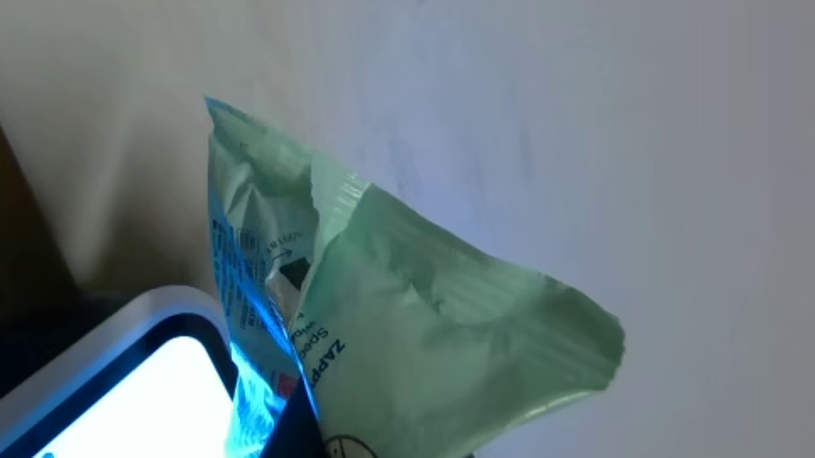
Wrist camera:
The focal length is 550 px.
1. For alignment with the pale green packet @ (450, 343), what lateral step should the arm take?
right: 1.3 cm
